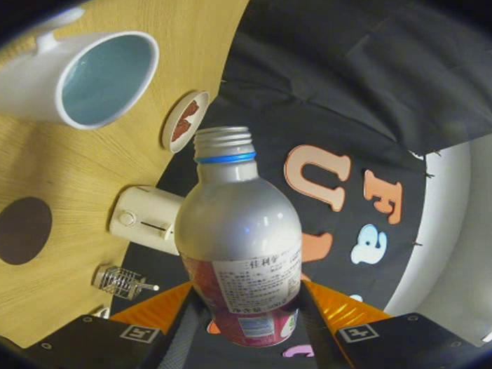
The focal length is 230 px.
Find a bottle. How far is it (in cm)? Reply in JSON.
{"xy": [236, 232], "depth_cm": 9.5}
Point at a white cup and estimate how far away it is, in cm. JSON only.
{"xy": [87, 94], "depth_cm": 13.8}
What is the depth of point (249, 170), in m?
0.105
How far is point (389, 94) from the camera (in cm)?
64.8
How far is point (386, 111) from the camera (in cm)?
72.8
